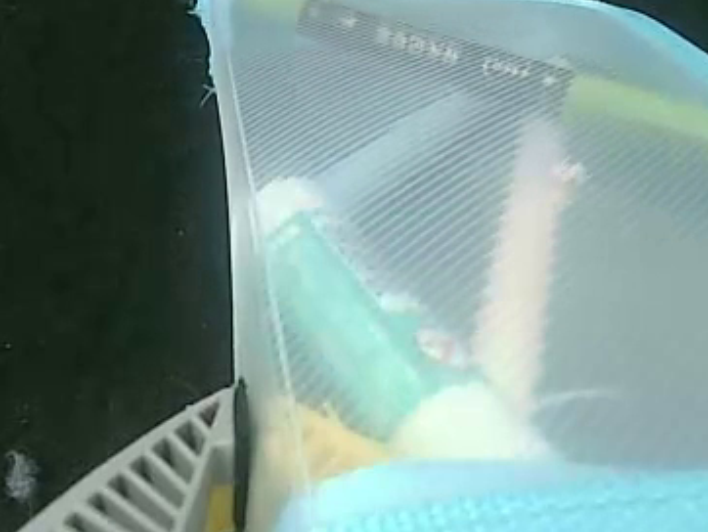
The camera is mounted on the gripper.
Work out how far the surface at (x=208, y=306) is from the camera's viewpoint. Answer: It's 0.250 m away.
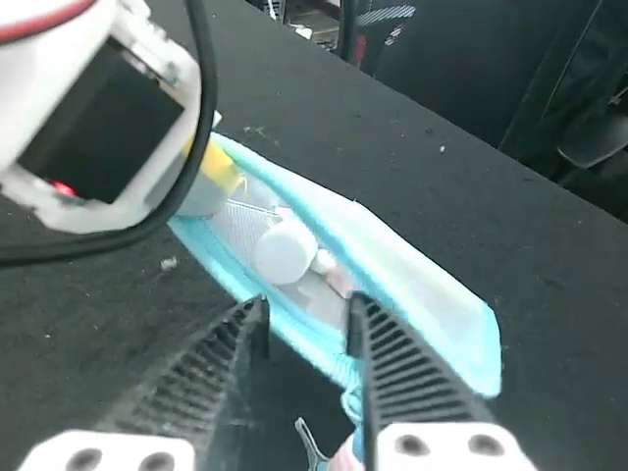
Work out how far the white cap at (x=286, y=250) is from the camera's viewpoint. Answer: It's 0.151 m away.
